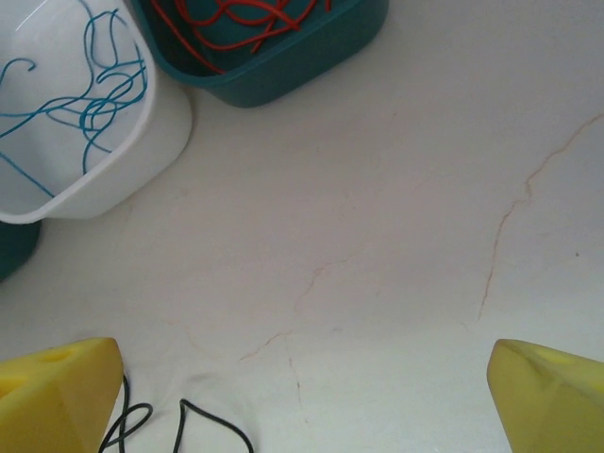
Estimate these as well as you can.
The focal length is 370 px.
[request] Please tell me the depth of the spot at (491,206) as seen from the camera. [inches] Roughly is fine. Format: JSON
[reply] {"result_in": 9}
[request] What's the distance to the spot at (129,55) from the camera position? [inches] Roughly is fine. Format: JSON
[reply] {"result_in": 12}
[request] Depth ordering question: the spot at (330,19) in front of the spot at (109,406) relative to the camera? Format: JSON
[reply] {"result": false}
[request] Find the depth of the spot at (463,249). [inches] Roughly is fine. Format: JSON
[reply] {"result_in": 9}
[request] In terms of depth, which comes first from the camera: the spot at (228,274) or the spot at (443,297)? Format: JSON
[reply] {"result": "spot at (443,297)"}
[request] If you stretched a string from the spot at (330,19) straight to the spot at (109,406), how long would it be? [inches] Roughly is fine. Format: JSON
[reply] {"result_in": 8}
